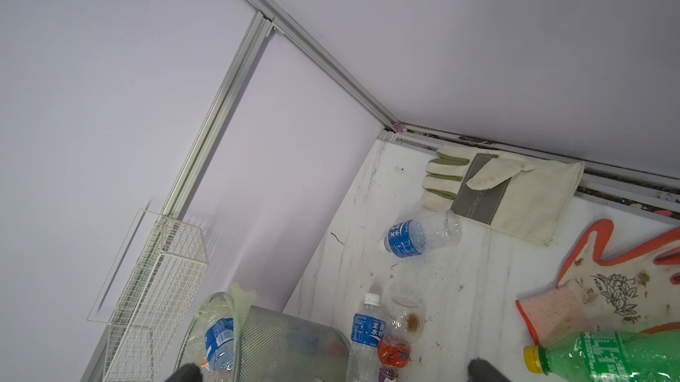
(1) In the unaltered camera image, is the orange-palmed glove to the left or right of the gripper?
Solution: right
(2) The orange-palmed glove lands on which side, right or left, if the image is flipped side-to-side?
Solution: left
